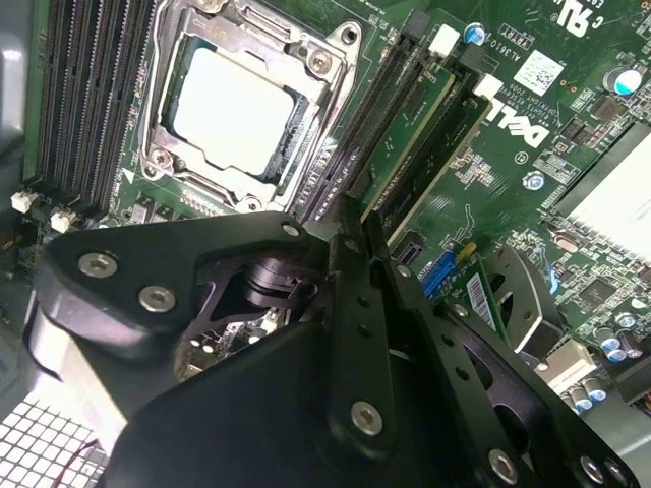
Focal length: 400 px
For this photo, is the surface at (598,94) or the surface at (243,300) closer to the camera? The surface at (243,300).
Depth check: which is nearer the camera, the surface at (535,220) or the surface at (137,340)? The surface at (137,340).
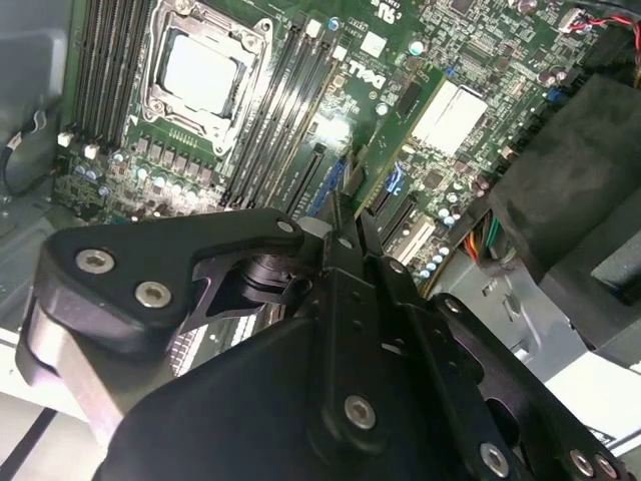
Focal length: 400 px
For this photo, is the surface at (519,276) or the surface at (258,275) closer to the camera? The surface at (258,275).
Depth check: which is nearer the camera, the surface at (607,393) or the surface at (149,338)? The surface at (149,338).
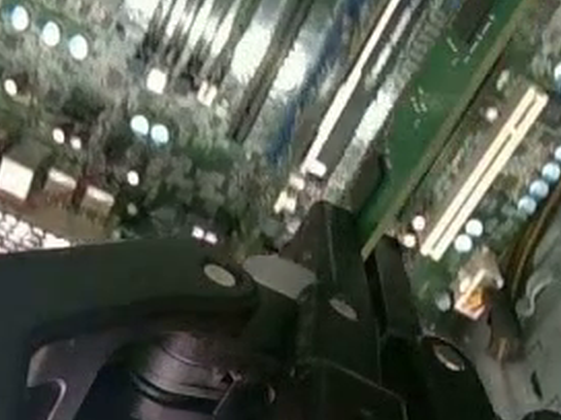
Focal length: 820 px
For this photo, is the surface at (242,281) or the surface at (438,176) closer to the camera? The surface at (242,281).
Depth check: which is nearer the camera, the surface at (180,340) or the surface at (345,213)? The surface at (180,340).
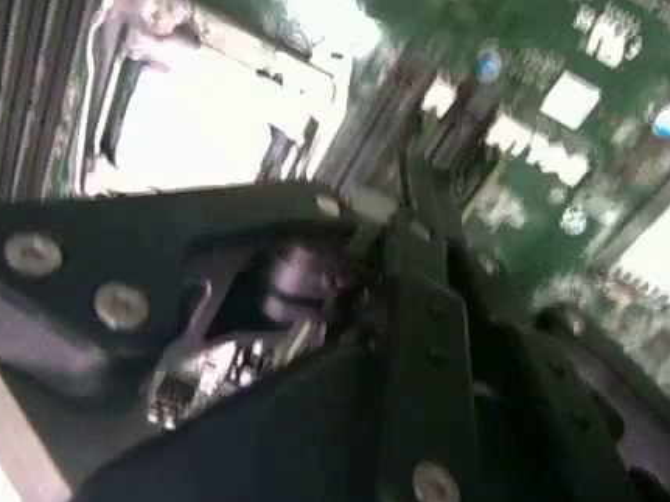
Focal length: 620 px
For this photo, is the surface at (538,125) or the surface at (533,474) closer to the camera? The surface at (533,474).
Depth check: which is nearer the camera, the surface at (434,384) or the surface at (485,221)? The surface at (434,384).
